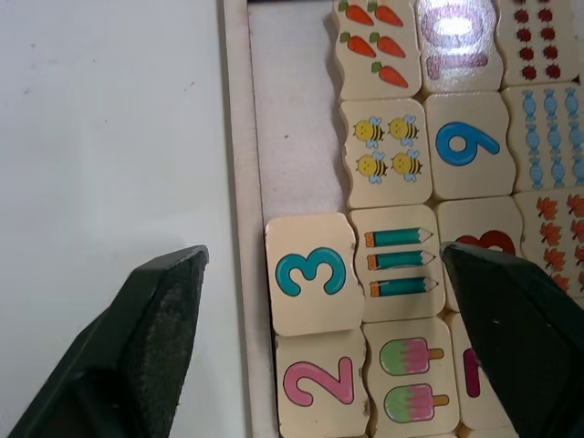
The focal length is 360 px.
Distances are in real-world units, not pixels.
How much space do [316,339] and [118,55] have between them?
4.58 inches

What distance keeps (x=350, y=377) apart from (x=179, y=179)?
8.4 centimetres

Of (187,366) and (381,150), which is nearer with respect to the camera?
(187,366)

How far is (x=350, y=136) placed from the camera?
0.117m

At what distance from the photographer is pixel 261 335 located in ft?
0.372

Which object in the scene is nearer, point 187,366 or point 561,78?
point 187,366

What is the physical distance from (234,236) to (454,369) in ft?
0.266

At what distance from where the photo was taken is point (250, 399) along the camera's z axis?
4.40 inches

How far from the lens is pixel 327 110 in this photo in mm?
121

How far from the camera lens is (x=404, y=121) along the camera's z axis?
0.118m

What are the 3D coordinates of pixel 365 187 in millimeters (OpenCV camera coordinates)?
(24, -10, 116)

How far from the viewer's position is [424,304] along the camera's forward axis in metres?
0.113

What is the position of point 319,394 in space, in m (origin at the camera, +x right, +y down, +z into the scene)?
(0.009, 0.054, 0.110)

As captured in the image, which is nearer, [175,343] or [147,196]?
[175,343]

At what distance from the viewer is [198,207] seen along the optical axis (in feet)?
0.389

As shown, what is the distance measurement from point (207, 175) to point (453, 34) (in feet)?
0.316

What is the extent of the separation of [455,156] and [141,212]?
0.105 metres

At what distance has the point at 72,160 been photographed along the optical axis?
0.391 feet

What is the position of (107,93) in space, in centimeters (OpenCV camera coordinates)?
(-6.3, -4.3, 12.2)

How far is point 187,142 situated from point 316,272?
6.1 centimetres

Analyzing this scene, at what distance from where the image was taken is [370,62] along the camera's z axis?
120mm
